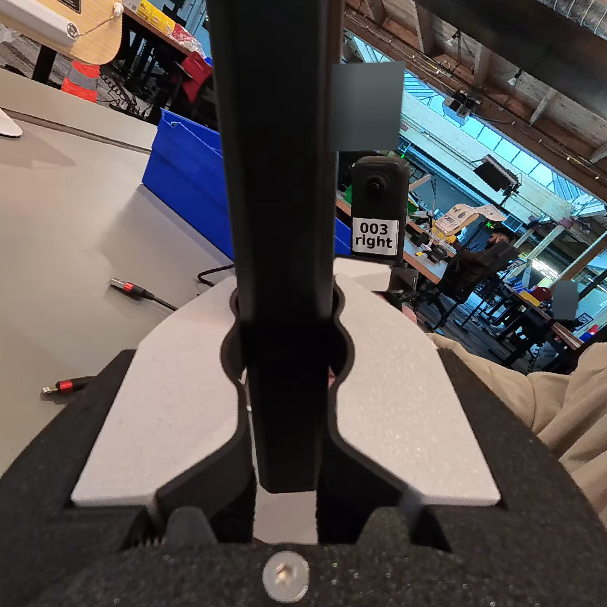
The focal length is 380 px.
How far is the black USB hub at (275, 151) to the spot at (47, 50)? Somewhere around 3.24 meters.
Please verify whether the lens is less than 0.06 meters from the black USB hub at (275, 151). No.
What is the depth value of the spot at (462, 213)? Roughly 2.67 meters.
I want to know how far the spot at (47, 50) is from the camera. Maybe 2.41 meters.
What's the camera depth reading for the spot at (3, 481)? I'd estimate 0.06 meters.
Tell me the distance from the viewpoint to the spot at (427, 217). The camera is 3.05 meters from the spot at (427, 217).
What depth does the camera see the spot at (239, 61) at? 0.07 meters, roughly.
What's the 3D distance the spot at (427, 217) to the spot at (465, 14)? They're about 2.28 meters apart.
